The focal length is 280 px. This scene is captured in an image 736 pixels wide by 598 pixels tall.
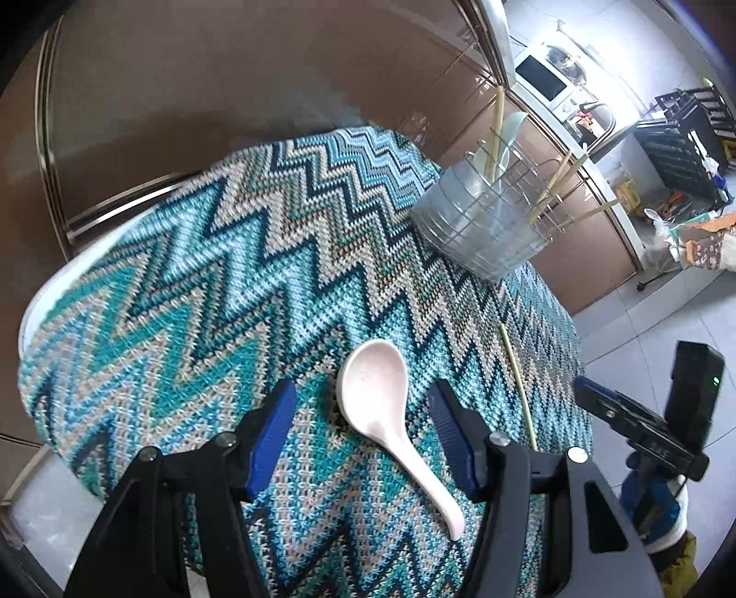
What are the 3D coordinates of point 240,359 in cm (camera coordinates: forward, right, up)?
(12.8, -6.1, -2.5)

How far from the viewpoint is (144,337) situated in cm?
10.3

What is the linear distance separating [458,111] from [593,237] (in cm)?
71.6

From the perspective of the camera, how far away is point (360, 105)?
0.325 metres

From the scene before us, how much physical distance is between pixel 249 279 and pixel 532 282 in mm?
478

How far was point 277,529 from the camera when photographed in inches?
3.80

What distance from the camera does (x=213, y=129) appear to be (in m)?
0.186

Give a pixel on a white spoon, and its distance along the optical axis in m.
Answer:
[382, 405], 0.144 m

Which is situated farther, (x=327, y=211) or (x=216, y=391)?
(x=327, y=211)

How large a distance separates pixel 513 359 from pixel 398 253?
16.3 centimetres

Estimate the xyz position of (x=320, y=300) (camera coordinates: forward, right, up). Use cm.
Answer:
(17.3, -2.7, 0.6)

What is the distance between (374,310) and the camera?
19.5cm

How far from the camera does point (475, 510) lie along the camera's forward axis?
0.153 metres

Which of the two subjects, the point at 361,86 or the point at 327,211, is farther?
the point at 361,86

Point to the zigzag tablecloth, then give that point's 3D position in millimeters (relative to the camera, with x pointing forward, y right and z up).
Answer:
[207,285], at (135, -84, 13)

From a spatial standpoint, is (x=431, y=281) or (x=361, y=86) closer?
(x=431, y=281)

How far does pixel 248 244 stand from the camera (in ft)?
0.533

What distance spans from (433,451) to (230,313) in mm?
147

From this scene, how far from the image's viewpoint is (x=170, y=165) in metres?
0.179
